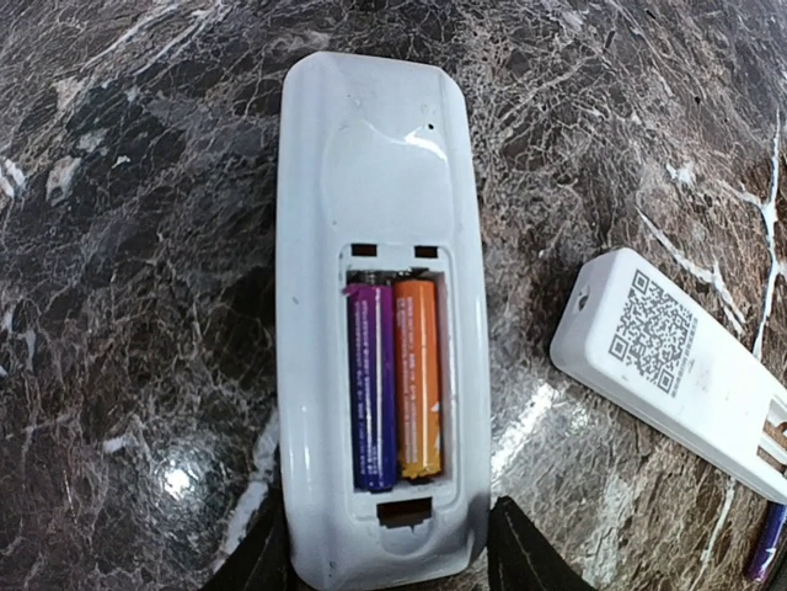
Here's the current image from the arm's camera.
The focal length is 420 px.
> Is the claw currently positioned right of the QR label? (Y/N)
N
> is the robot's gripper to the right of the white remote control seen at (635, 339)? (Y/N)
N
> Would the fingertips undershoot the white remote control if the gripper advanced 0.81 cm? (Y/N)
Y
